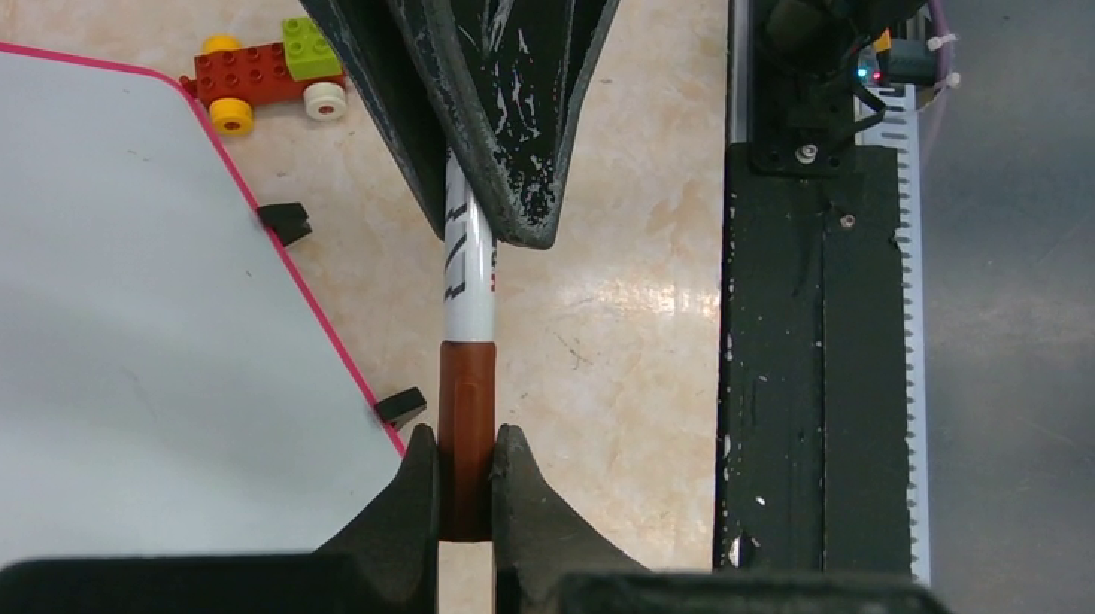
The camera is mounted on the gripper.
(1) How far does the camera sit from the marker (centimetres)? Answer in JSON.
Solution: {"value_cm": 12.4}
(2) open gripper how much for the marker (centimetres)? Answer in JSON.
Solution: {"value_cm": 1.0}
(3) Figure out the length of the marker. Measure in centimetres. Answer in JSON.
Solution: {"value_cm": 6.6}
